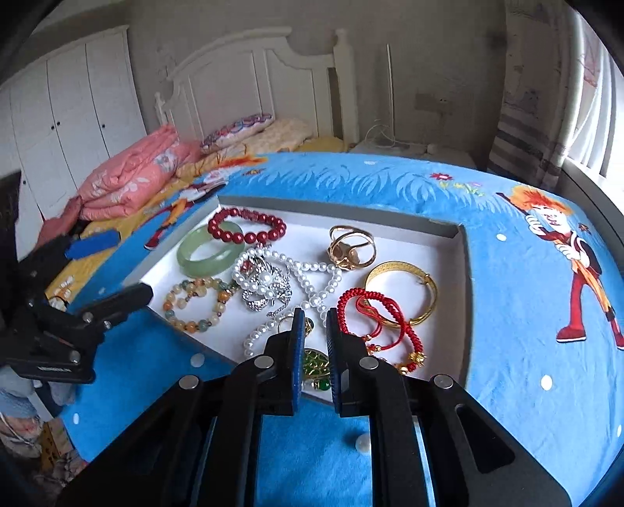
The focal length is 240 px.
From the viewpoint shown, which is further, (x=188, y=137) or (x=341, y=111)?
(x=188, y=137)

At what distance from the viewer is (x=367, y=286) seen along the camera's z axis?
187 mm

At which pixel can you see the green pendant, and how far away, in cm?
(314,365), 13.8 cm

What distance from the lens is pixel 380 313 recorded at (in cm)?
16.8

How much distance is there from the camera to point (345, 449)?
105 mm

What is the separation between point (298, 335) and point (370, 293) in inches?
2.86

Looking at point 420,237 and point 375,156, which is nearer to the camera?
point 420,237

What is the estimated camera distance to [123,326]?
0.611 feet

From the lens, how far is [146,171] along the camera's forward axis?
0.86 meters

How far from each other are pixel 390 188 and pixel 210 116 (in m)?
1.46

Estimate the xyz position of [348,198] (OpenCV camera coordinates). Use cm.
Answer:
(4.4, -7.7, 30.2)

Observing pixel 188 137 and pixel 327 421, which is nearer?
pixel 327 421

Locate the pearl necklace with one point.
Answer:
[300,273]

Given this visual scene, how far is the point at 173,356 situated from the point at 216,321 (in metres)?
0.05

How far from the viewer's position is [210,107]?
1197mm

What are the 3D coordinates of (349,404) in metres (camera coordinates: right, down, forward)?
(0.011, 0.047, 0.067)

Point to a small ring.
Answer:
(287,322)

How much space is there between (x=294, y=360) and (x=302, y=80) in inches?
47.91

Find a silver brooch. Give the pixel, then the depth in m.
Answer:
(265, 289), 0.183 m

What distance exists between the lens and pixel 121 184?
757mm

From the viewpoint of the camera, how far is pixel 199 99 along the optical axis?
1.18 meters

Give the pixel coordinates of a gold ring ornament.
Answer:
[351, 248]

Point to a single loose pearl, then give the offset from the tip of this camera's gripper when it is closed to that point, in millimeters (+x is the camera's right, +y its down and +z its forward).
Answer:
[363, 443], offset (25, 63, -30)
